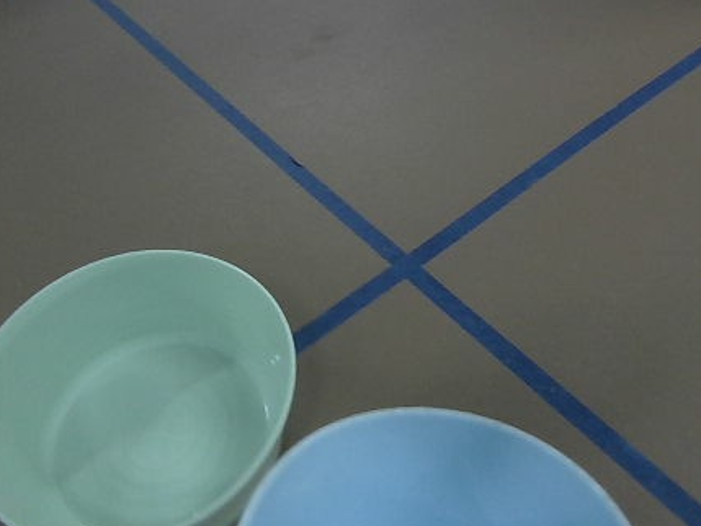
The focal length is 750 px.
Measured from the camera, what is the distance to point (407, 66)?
0.46 m

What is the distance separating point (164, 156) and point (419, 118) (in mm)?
145

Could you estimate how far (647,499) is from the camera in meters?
0.28

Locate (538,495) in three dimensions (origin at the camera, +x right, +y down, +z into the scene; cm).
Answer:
(4.4, 5.4, 17.7)

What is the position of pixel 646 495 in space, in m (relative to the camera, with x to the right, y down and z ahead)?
(0.109, 0.086, 0.280)

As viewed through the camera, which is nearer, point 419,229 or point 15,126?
point 419,229

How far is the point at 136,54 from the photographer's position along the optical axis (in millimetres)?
487

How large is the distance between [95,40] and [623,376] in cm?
39.3

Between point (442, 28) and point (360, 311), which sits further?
point (442, 28)

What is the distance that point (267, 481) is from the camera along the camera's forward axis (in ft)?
0.53

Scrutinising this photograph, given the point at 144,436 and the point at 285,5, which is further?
the point at 285,5

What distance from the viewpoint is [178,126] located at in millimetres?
436

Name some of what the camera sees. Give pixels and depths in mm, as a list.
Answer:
- blue cup (445,525): 182 mm

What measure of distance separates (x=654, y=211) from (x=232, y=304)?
0.692 feet

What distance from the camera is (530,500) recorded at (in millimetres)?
178

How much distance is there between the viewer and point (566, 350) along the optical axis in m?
0.32

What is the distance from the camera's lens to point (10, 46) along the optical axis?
502 mm

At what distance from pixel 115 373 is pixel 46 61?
0.26 metres
